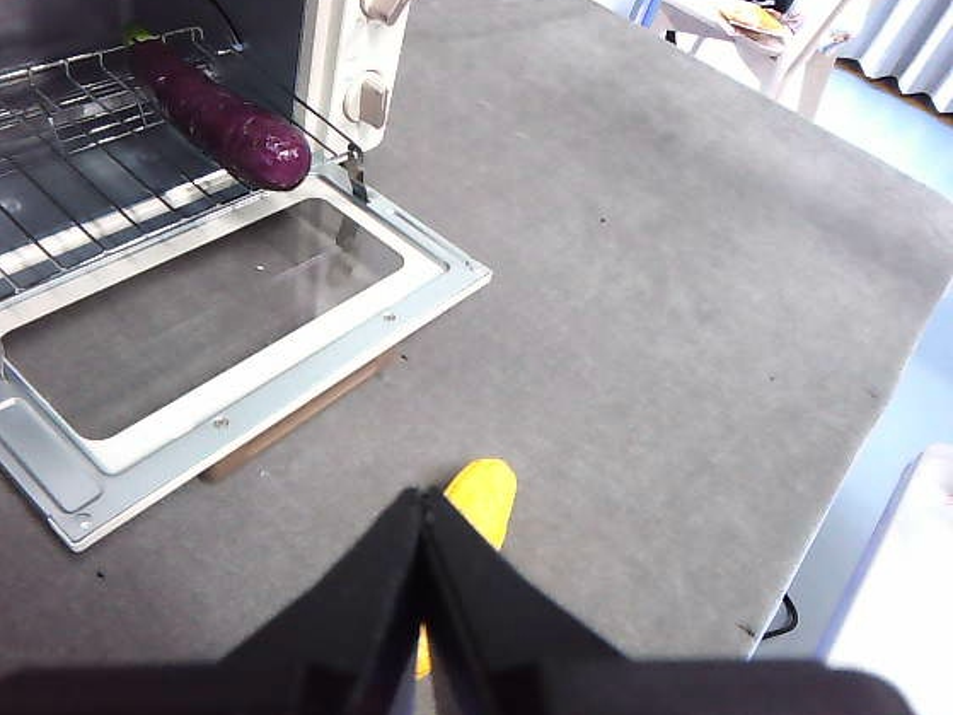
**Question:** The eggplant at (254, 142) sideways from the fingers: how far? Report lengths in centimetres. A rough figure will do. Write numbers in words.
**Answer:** nine centimetres left

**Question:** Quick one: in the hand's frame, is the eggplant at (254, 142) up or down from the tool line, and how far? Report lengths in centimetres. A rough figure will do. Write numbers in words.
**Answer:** three centimetres up

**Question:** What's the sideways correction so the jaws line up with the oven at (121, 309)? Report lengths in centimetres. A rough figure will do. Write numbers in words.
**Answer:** eighteen centimetres left

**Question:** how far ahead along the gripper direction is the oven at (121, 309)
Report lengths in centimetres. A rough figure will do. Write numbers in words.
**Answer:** thirty-five centimetres

